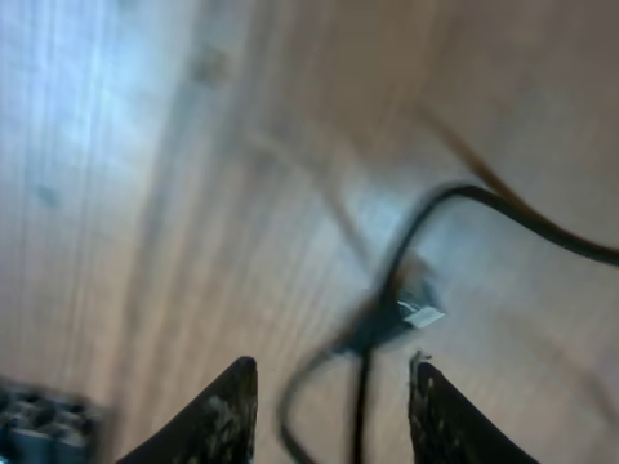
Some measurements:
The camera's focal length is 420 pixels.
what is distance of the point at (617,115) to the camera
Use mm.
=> 128 mm
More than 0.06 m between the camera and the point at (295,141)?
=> Yes
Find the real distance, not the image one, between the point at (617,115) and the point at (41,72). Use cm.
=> 18.7 cm
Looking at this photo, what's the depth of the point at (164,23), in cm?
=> 13.1 cm
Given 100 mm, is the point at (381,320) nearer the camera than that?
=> No
